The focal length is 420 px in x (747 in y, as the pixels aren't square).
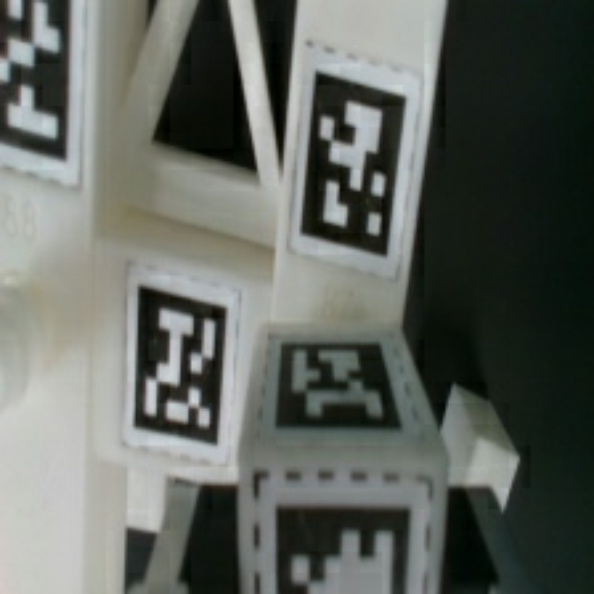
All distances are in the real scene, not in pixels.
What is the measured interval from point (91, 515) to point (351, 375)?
2.62 inches

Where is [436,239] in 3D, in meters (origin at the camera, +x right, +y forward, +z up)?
(0.064, 0.197, 0.014)

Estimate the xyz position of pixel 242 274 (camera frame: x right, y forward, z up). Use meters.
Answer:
(-0.014, 0.097, 0.002)

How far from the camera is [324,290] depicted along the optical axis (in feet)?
0.32

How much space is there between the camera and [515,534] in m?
0.23

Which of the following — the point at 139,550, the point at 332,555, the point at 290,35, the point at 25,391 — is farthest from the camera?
the point at 139,550

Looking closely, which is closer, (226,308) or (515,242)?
(226,308)

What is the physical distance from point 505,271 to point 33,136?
191 mm

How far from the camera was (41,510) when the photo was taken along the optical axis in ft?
0.31

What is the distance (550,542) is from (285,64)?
0.654 feet

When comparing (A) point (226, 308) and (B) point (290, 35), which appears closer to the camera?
(A) point (226, 308)

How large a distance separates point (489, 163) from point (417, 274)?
0.04m

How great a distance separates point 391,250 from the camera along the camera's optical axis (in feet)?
0.32

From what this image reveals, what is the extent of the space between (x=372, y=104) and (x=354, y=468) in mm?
50

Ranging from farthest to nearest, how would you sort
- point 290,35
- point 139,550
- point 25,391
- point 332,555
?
point 139,550 > point 290,35 > point 25,391 > point 332,555

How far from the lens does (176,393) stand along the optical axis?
9.9cm

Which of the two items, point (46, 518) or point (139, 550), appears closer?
point (46, 518)

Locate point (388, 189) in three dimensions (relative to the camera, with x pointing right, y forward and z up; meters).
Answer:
(0.020, 0.095, 0.013)

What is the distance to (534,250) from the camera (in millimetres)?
199

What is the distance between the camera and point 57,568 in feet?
0.30

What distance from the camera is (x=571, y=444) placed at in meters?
0.22

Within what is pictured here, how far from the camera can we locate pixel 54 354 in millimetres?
94

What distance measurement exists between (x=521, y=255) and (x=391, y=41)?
0.14 meters
